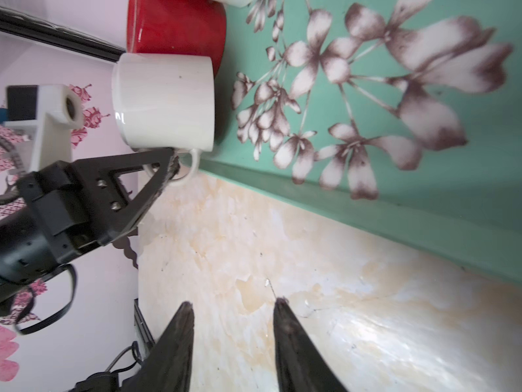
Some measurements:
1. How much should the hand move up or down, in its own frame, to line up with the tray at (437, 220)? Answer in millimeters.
Up by 37 millimeters
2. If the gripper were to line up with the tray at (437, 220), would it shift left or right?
Right
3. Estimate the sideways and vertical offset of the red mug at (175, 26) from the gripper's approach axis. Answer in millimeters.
Left by 55 millimeters and up by 122 millimeters
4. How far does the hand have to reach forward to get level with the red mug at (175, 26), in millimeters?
181 millimeters
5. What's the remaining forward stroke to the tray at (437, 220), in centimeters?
1.3 centimeters
